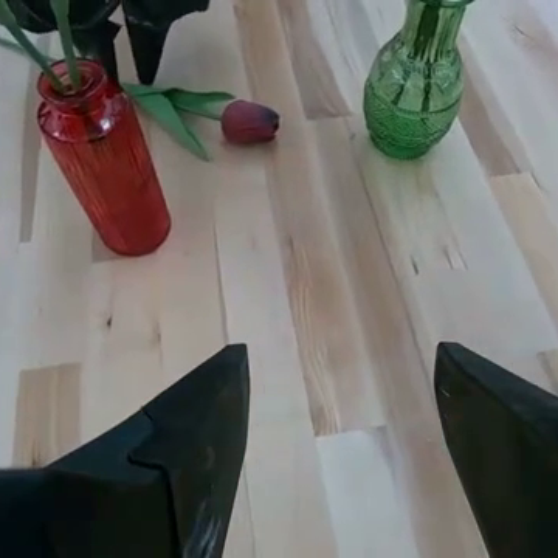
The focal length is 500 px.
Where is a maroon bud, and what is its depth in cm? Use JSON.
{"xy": [250, 121], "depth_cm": 39.6}
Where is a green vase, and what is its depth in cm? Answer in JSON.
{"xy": [411, 98], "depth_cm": 35.3}
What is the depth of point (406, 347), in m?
0.327
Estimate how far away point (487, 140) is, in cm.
42.2
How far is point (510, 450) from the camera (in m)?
0.074
